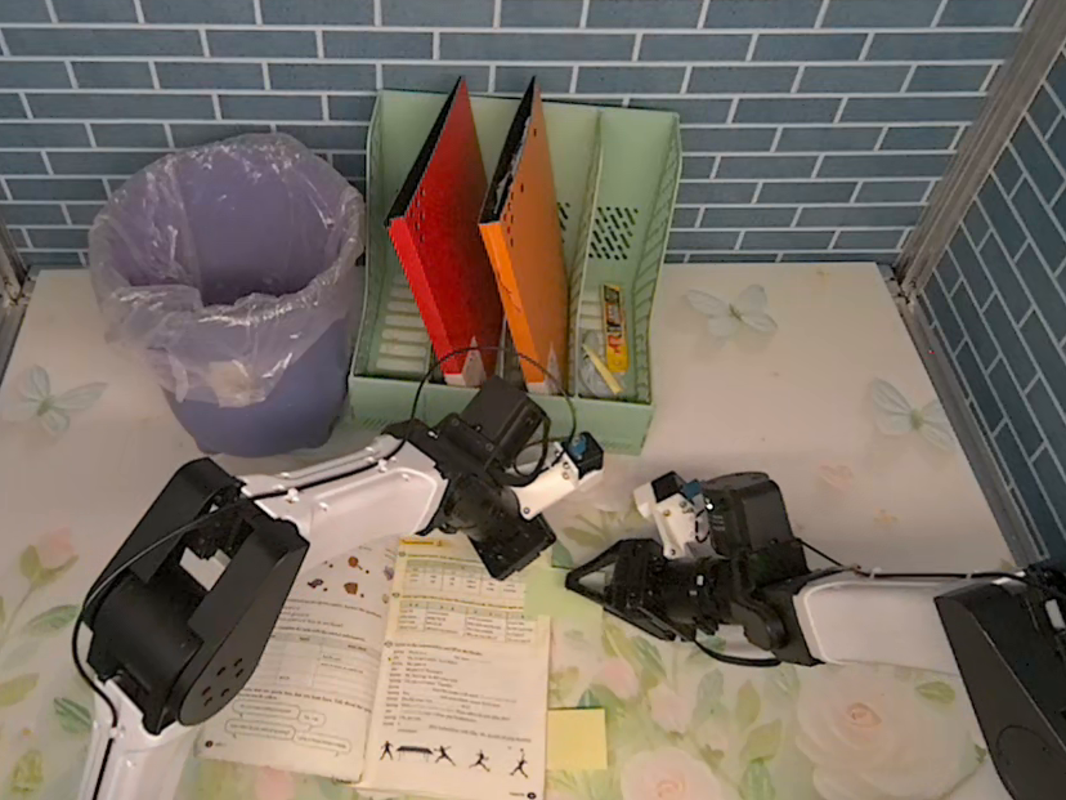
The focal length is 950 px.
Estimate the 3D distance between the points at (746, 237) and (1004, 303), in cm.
30.3
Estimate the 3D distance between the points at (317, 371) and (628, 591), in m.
0.342
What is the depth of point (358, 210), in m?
0.907
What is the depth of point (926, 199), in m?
1.192
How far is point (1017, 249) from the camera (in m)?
1.066
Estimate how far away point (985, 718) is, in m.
0.508
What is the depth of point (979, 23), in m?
1.007
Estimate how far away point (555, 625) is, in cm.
92.2
